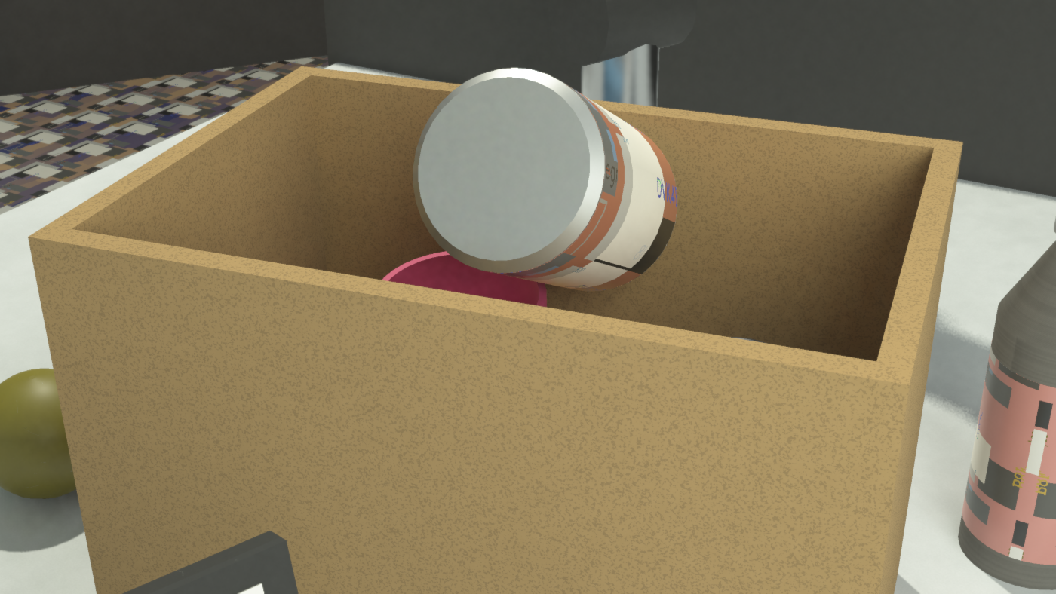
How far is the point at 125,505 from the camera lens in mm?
523

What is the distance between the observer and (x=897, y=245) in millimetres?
572

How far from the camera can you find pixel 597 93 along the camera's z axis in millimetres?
976

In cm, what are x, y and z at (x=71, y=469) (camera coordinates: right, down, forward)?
(-22.9, 8.7, 68.7)

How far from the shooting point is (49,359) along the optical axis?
841 millimetres

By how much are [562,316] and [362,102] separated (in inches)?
9.56

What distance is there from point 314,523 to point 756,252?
0.746ft

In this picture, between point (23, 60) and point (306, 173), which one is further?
point (23, 60)

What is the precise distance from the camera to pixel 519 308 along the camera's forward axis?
0.43 m

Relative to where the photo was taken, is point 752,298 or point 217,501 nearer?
point 217,501

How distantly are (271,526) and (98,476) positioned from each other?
74 mm

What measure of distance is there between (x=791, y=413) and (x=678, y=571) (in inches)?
2.91

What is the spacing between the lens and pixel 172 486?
20.05 inches

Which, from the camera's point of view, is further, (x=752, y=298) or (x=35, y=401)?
(x=35, y=401)

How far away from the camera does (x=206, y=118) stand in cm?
360.0

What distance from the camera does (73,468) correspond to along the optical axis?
20.62 inches

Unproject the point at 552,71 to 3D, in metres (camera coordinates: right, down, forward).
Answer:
(0.022, -0.203, 1.235)
